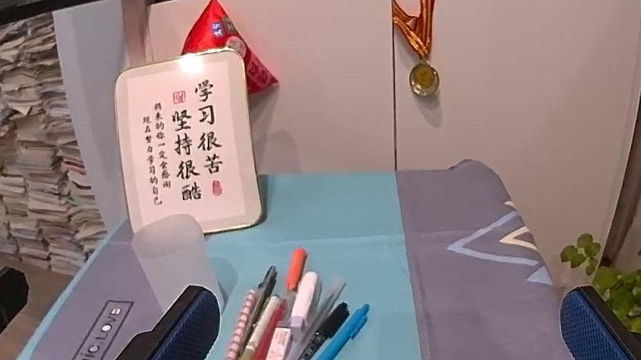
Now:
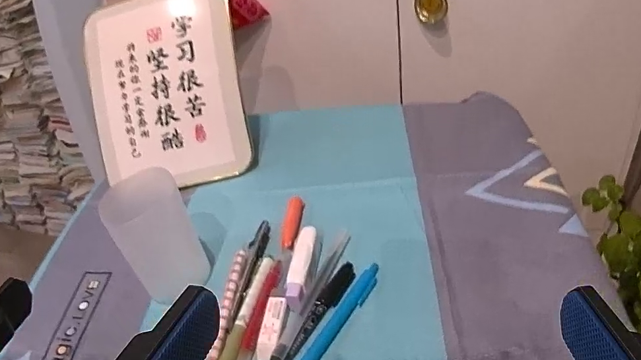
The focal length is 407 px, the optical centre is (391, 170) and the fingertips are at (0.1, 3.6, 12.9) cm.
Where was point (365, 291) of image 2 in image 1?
[357, 326]
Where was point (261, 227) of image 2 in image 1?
[269, 271]
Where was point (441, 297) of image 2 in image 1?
[422, 332]
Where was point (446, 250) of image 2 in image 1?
[427, 295]
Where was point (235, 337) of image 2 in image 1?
[245, 359]
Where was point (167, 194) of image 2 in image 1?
[193, 237]
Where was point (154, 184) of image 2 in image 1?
[182, 228]
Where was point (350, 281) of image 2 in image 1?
[345, 318]
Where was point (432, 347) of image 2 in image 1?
out of view
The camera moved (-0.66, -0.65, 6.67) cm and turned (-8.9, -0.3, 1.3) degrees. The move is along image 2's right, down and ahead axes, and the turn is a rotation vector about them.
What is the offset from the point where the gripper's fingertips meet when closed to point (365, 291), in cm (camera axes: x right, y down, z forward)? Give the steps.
Same point in image 1: (357, 326)
Lens distortion: too large to triangulate
Depth by eye: about 30.8 cm
Right of the camera: about -2.0 cm
Down from the camera: about 9.5 cm
Offset = (right, down, depth) - fingertips = (-2.0, 9.5, 30.8) - (0.1, 3.6, 12.9) = (-2.1, 5.9, 17.9) cm
If I closed now, would that point be between the fingertips? no
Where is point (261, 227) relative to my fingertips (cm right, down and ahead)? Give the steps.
Same point in image 1: (269, 271)
Lens distortion: too large to triangulate
Depth by eye: about 36.4 cm
Right of the camera: about -12.1 cm
Down from the camera: about 5.3 cm
Offset = (right, down, depth) - fingertips = (-12.1, 5.3, 36.4) - (0.1, 3.6, 12.9) = (-12.2, 1.7, 23.5) cm
If I closed now, would that point be between the fingertips? no
